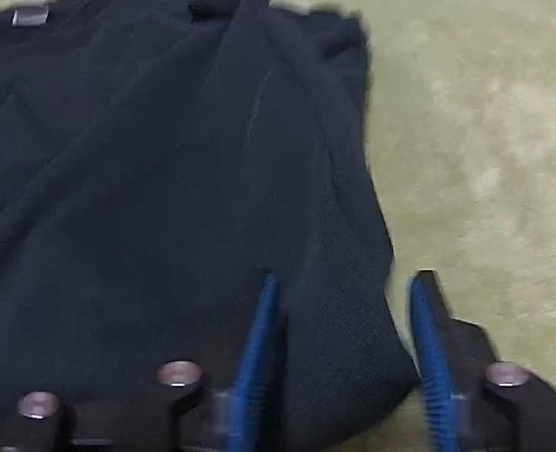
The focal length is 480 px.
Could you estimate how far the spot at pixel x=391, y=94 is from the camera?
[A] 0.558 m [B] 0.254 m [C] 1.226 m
B
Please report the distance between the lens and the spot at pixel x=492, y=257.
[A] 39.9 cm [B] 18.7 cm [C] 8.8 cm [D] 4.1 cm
B
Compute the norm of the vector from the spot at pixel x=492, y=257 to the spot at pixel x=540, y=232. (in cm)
2.9 cm.
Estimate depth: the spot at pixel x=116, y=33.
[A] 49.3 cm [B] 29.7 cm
B
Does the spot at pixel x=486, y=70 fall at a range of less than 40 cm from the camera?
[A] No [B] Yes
B
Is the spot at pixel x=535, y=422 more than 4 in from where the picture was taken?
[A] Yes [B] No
B
